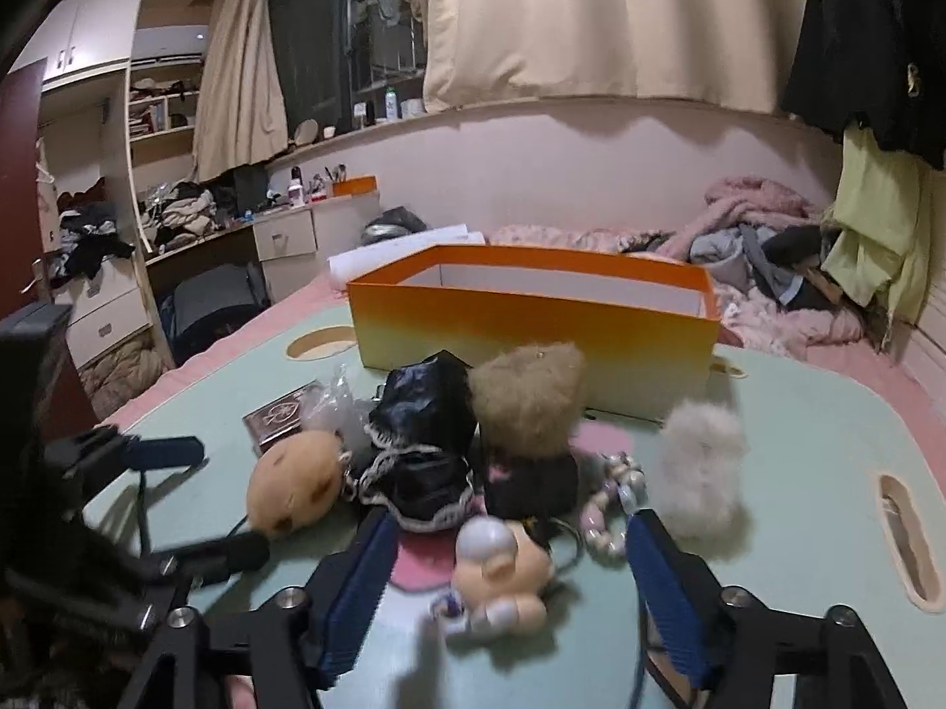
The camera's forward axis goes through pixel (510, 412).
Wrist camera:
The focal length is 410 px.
> camera frame is x forward, y left, z up. where is the fuzzy brown pompom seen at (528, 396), in cm?
14.9, -0.7, 0.6
